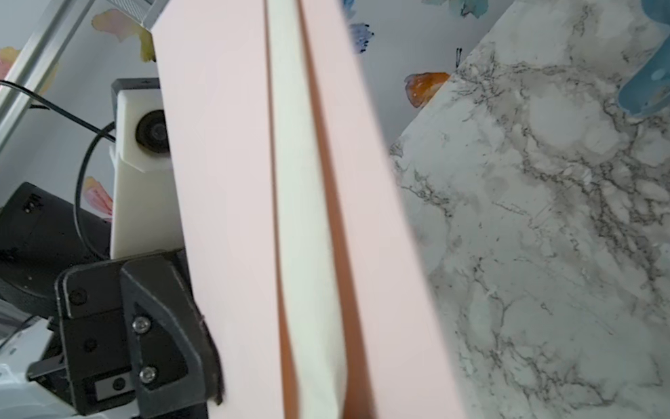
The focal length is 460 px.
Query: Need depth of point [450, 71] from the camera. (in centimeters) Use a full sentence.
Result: From where the picture was taken, point [450, 71] is about 66.0 cm away.
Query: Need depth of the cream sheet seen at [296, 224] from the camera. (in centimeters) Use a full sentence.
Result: From where the picture was taken, the cream sheet seen at [296, 224] is about 8.9 cm away.
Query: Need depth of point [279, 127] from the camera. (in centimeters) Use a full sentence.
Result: From where the picture was taken, point [279, 127] is about 9.0 cm away.
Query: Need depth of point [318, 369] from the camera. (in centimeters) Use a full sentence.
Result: From where the picture was taken, point [318, 369] is about 8.7 cm away.
